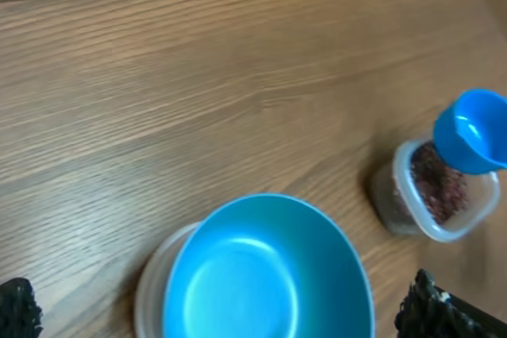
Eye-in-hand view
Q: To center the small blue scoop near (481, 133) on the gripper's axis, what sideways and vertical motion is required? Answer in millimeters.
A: 286 mm to the right, 87 mm down
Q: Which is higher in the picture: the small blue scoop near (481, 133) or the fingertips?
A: The small blue scoop near (481, 133)
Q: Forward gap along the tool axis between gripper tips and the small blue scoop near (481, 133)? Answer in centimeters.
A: Approx. 33.2 cm
